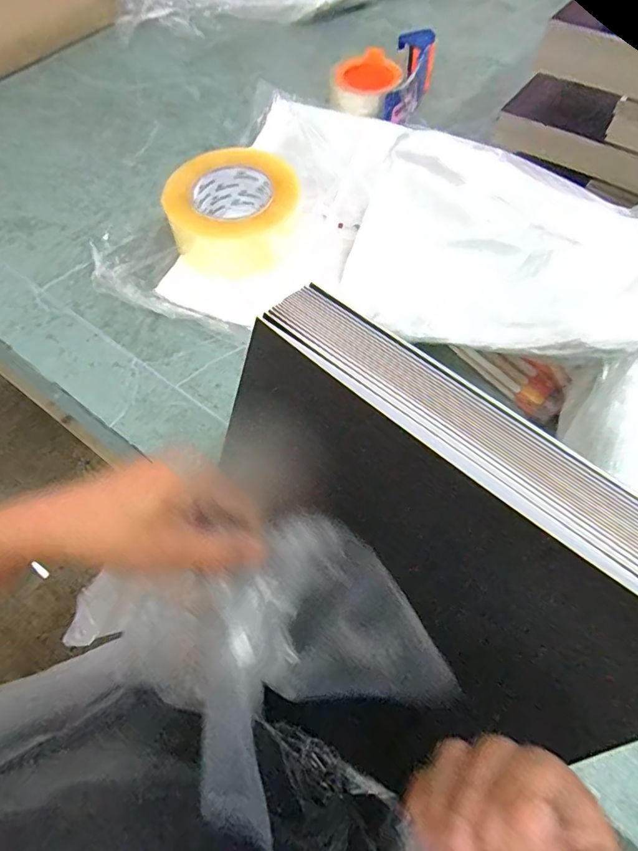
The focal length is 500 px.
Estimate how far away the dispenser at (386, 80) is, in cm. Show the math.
Endpoints: (331, 76), (431, 76)
Real size ~ 12.4 cm
Apparent size = 431 - 331 = 100 px
Distance = focal length * real size / apparent size = 500 * 12.4 / 100 = 62.0 cm
